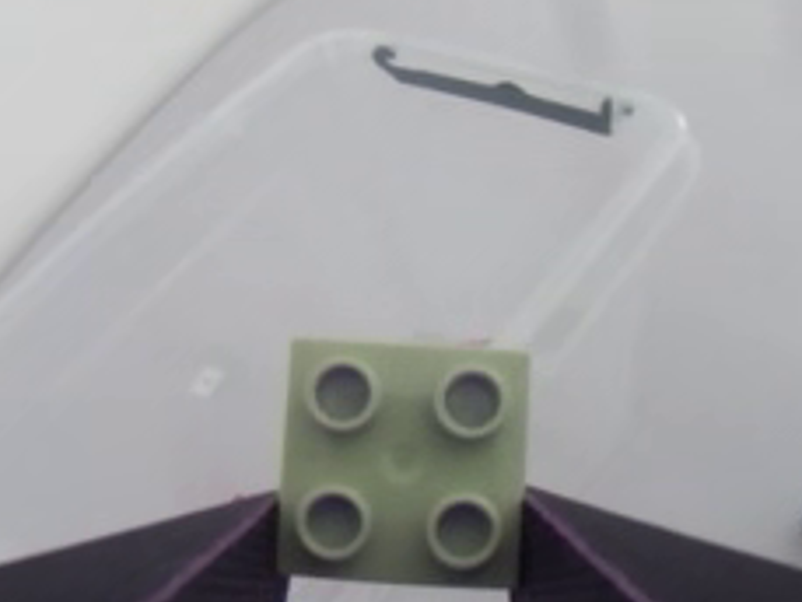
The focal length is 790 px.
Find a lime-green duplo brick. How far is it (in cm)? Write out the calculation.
Location: (408, 411)
Edges: (286, 458), (524, 470)
Size in the image = sqrt((524 - 286)^2 + (470 - 458)^2) = 238 px
True size: about 2.9 cm
Distance from the camera = focal length * true size / size in the image = 790 * 2.9 / 238 = 9.6 cm
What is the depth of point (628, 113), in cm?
27.0
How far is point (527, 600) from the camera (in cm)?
9.2
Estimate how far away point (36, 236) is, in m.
0.65
